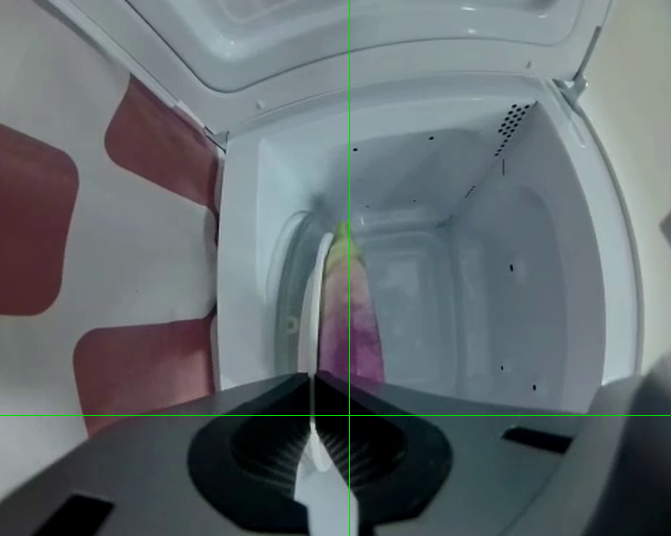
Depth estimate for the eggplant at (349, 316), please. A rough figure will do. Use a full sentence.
The eggplant at (349, 316) has a depth from the camera of 135 mm.

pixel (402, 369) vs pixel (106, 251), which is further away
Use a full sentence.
Ranking pixel (402, 369) and pixel (106, 251) by depth, the farther comes out as pixel (402, 369).

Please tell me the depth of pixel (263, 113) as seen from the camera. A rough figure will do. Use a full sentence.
Measured from the camera, pixel (263, 113) is 101 mm away.

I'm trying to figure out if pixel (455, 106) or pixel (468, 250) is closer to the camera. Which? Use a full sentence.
Between pixel (455, 106) and pixel (468, 250), the one closer to the camera is pixel (455, 106).

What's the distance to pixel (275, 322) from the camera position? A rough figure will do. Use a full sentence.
The camera's distance to pixel (275, 322) comes out to 108 mm.

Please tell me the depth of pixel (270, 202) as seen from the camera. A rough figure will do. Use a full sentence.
Pixel (270, 202) lies at roughly 120 mm from the camera.

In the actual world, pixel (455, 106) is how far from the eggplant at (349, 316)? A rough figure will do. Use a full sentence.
The distance separating pixel (455, 106) and the eggplant at (349, 316) is roughly 142 mm.

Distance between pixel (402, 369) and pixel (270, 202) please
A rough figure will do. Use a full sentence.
Measured point to point, pixel (402, 369) and pixel (270, 202) are 313 mm apart.

